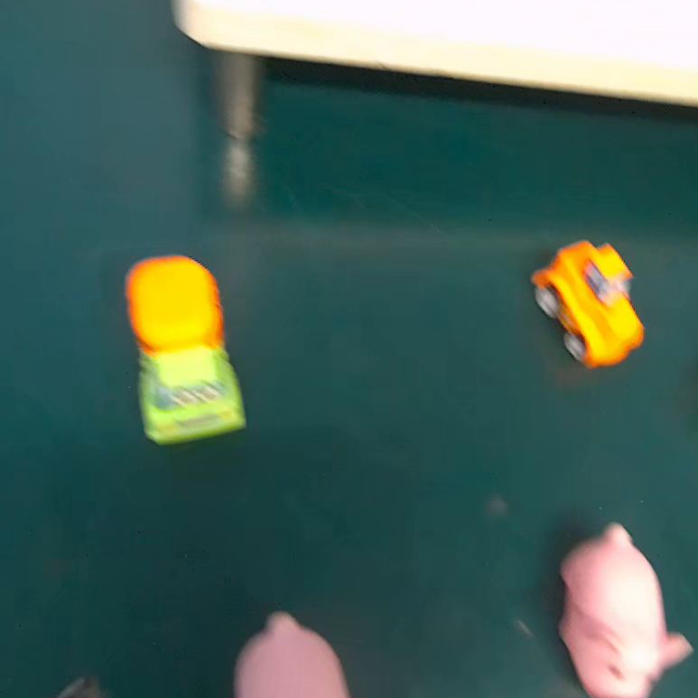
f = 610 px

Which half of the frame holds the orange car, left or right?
right

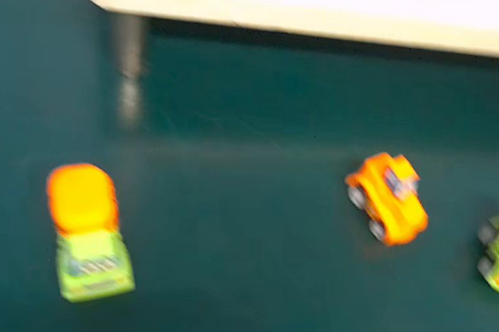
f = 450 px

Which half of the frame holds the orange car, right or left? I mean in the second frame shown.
right

